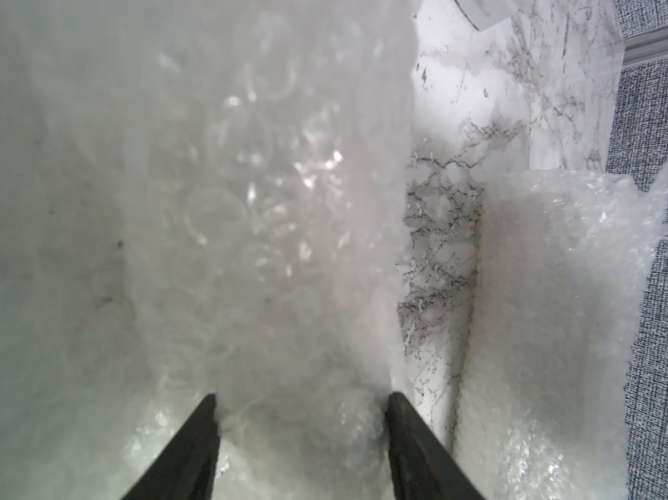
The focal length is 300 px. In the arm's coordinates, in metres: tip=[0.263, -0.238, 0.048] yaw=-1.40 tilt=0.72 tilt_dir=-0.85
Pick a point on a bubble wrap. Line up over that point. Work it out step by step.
Bubble wrap: at (573, 230)
Where the gripper would land: (241, 359)
Gap right in the image: about 0.202 m
Gap up in the image: about 0.044 m
Image right, in the arm's axes = (cos(yaw), sin(yaw)) = (cos(-1.40), sin(-1.40)) = (0.170, -0.985)
Image up, in the arm's axes = (-sin(yaw), cos(yaw)) = (0.985, 0.170)
Move = gap right * image right + gap up * image up = 0.202 * (0.170, -0.985) + 0.044 * (0.985, 0.170) = (0.078, -0.191) m
Goal = tip + move = (0.263, -0.238) + (0.078, -0.191) = (0.341, -0.429) m
Length of the move = sqrt(0.078^2 + (-0.191)^2) = 0.206 m
Lined up before the move (within 0.02 m)? 0.206 >= 0.02, so no
